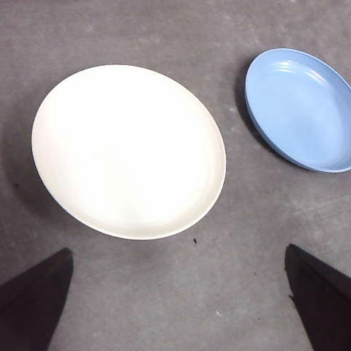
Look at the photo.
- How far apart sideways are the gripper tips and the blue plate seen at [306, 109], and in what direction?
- 7.3 inches to the right
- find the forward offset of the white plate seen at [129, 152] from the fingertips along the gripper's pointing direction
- Approximately 9.7 inches
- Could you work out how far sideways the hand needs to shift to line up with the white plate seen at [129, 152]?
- 2.3 inches to the left
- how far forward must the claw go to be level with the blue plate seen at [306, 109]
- Approximately 15.2 inches
